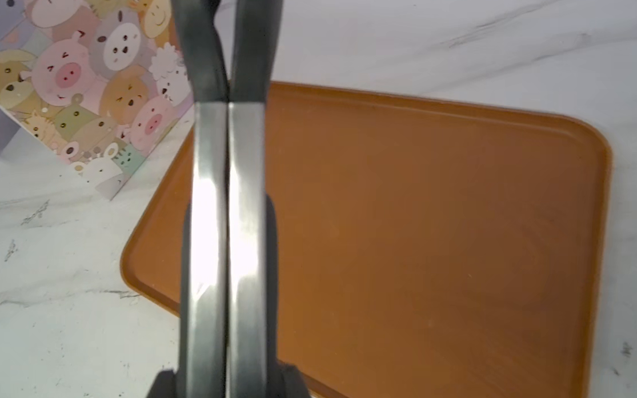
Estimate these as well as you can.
Depth to the spot at pixel x=5, y=206, please. In cm, please. -> 47.2
Compute the depth of the spot at pixel x=444, y=266 in camera coordinates. In cm, please. -> 34.1
how much further is the spot at pixel x=459, y=51 than the spot at pixel x=594, y=257 from the cam
In cm, please. -> 11.4
Give me the range from the camera to the spot at pixel x=539, y=177. In cm, please. -> 36.1
